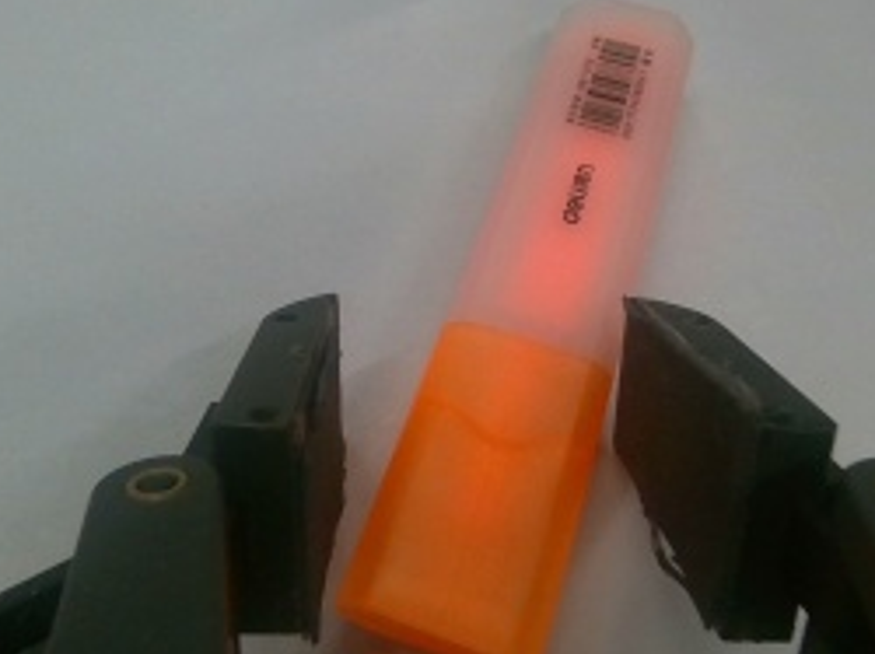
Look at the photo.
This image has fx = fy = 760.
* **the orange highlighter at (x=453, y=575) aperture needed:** 2.2 centimeters
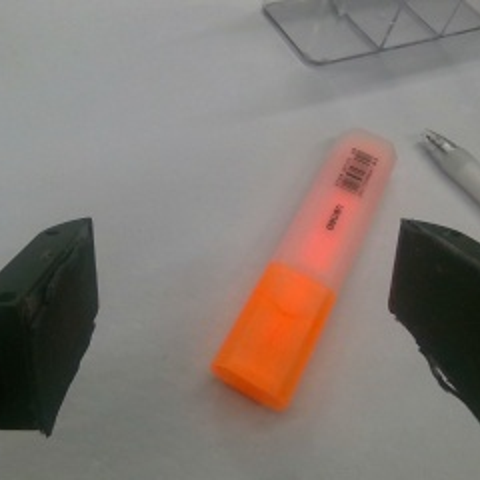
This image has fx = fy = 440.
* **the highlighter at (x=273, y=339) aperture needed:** 2.3 centimeters
